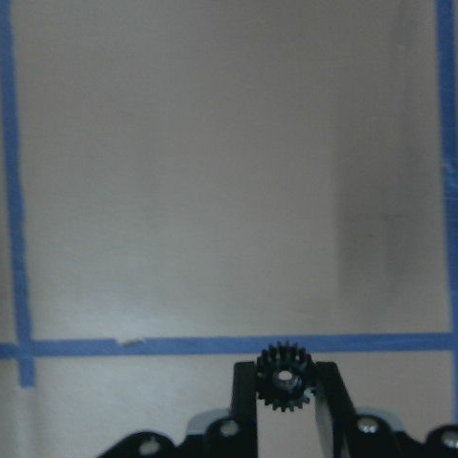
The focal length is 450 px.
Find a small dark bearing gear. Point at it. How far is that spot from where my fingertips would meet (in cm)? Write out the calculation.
Where the fingertips would meet: pixel (284, 390), depth ≈ 16.0 cm
Small dark bearing gear: pixel (285, 368), depth ≈ 15.5 cm
Ahead = object depth - fingertip depth = 15.5 - 16.0 = -0.5 cm
Right of the fingertips ≈ 0.0 cm
Down from the fingertips ≈ -1.0 cm
Straight-line distance = √(ahead² + right² + down²) = √((-0.5)² + 0.0² + (-1.0)²) = 1.1 cm
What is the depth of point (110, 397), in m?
0.26
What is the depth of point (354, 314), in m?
0.25
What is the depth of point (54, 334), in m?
0.26
